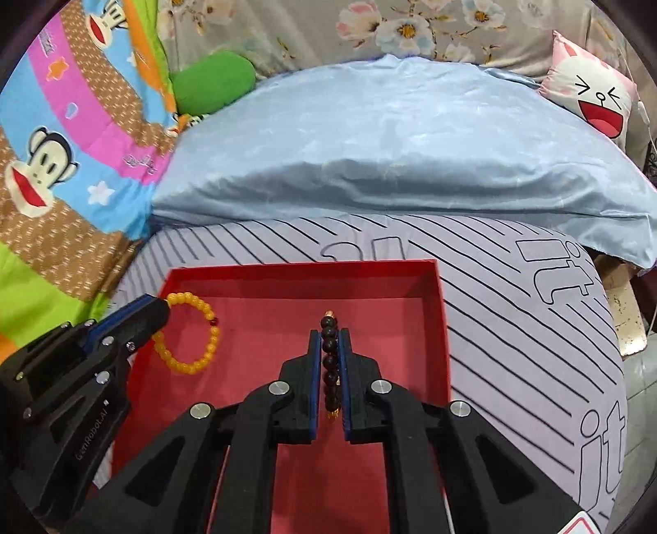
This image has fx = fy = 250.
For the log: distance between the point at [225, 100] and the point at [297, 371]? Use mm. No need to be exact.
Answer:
1004 mm
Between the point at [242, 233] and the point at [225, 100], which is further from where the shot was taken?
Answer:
the point at [225, 100]
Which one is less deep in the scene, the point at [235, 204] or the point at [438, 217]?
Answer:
the point at [438, 217]
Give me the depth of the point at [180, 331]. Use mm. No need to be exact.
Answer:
226 mm
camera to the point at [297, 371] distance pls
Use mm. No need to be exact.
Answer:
90 mm
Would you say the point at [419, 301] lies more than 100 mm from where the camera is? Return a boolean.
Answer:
true
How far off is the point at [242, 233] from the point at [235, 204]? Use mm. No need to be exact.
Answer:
94 mm
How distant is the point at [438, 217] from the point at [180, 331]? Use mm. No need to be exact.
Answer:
298 mm
